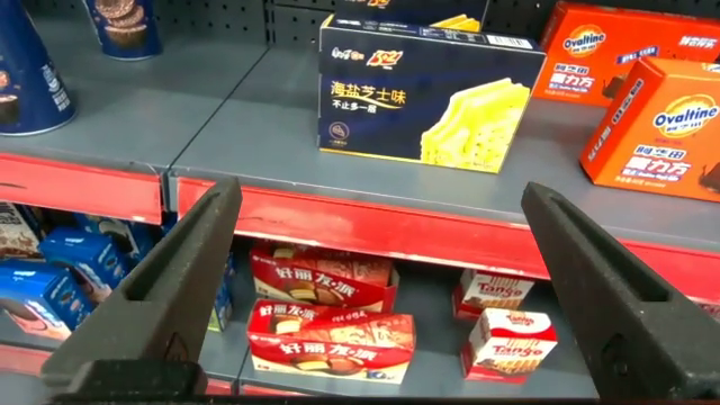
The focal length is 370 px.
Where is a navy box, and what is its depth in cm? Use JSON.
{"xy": [425, 88], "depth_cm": 30.1}
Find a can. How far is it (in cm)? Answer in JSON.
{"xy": [126, 34], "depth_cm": 42.2}
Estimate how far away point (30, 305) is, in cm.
52.2
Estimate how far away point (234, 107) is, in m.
0.382
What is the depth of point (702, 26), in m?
0.419
